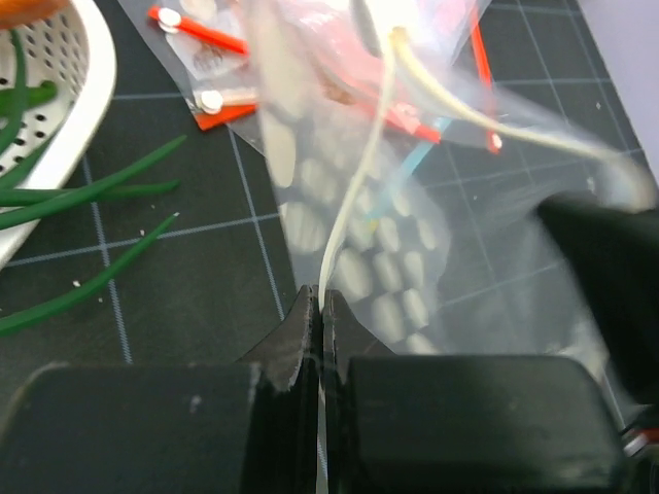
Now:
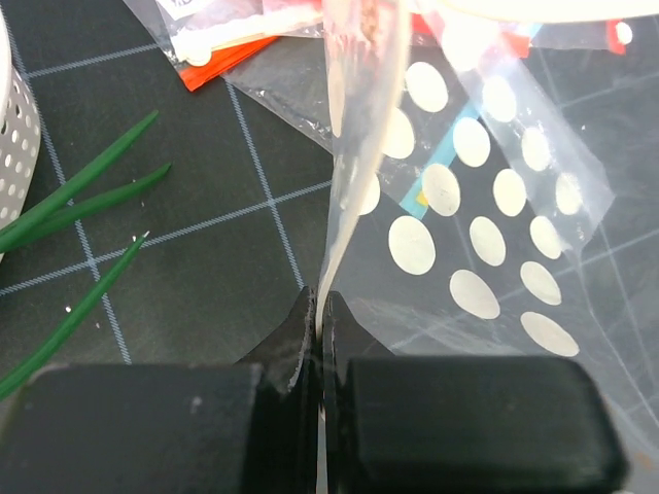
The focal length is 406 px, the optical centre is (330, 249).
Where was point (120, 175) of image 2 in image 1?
[138, 182]
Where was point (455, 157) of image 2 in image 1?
[389, 205]
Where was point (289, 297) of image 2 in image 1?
[262, 294]
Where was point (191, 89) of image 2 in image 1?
[202, 128]
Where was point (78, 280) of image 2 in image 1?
[89, 260]
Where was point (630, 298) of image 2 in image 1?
[509, 321]
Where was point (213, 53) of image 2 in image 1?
[223, 106]
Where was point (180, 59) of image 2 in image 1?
[198, 106]
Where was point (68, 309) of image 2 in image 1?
[76, 283]
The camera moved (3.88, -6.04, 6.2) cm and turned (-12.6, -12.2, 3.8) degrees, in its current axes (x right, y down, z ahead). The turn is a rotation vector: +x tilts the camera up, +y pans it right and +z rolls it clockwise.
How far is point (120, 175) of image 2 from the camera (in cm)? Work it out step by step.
Match in image 1: (138, 182)
Lens distortion: small
With the camera's turn undone = (138, 182) rotated by (12.6, 12.2, -3.8) degrees = (221, 104)
Disparity in x = 221 - 120 = 101 px
Pixels from centre = 221 - 330 = -109 px
Depth = (focal length · move right - pixels from centre · move ahead) / disparity = (406 · 3.88 - (-109) · 6.2) / 101 = (1575.28 - (-675.8)) / 101 = 2251.08 / 101 = 22.3 cm
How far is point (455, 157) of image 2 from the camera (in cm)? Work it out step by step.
Match in image 1: (389, 205)
Lens distortion: small
With the camera's turn undone = (389, 205) rotated by (12.6, 12.2, -3.8) degrees = (481, 98)
Disparity in y = 98 - 157 = -59 px
Pixels from centre = 98 - 249 = -151 px
Depth = (focal length · move down - pixels from centre · move ahead) / disparity = (406 · (-6.04) - (-151) · 6.2) / (-59) = (-2452.24 - (-936.2)) / (-59) = -1516.04 / (-59) = 25.7 cm
